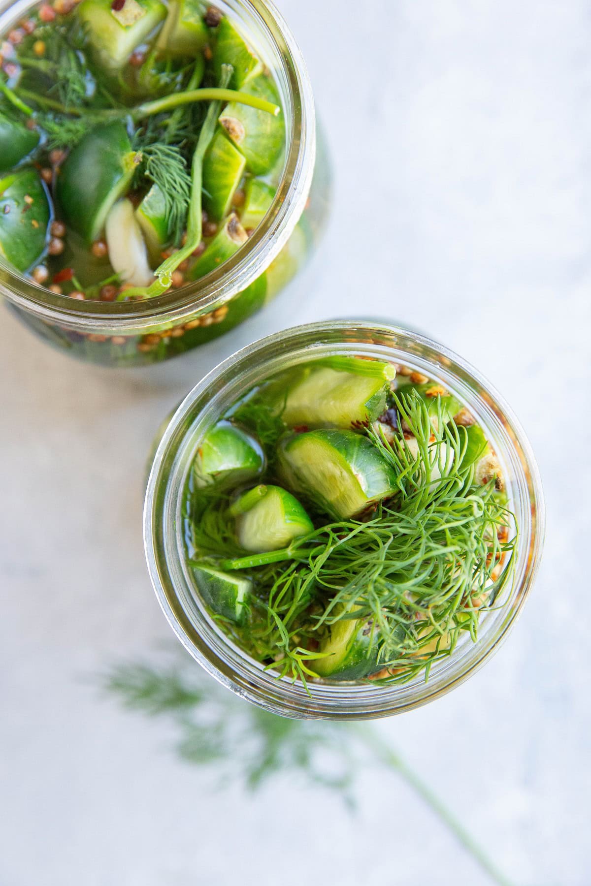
What's the grasp width for the dill stem at column 151, row 106 in inches? The true width of the dill stem at column 151, row 106 is 0.1 in.
width of the glass mason jar at column 172, row 522 in inches? The real-world width of the glass mason jar at column 172, row 522 is close to 3.4 in.
How far is it from the glass mason jar at column 172, row 522 over to the cucumber chunk at column 96, row 178 in inches? The direct distance between the glass mason jar at column 172, row 522 and the cucumber chunk at column 96, row 178 works out to 2.9 in.
